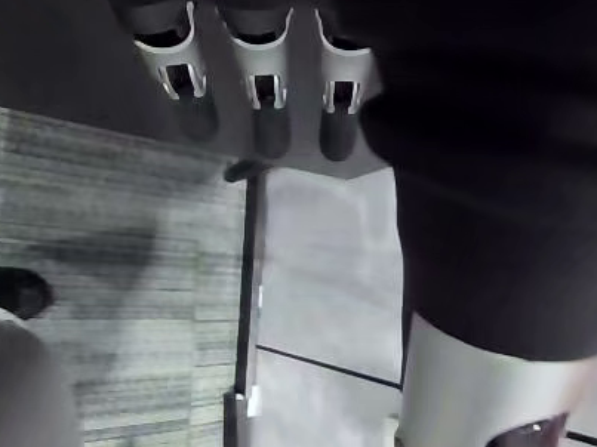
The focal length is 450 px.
Query: What's the depth of the spot at (511, 400) in this frame?
Result: around 89 millimeters
Query: Which is farther from the spot the photo was taken from, the spot at (565, 307) or the spot at (298, 295)?
Result: the spot at (298, 295)
Query: 1200 millimeters — is the spot at (187, 421) closer than that to the camera? Write 1 for yes and 0 for no.
Result: 1
Query: From this vantage point, how far off is the spot at (191, 435)?
Result: around 665 millimeters
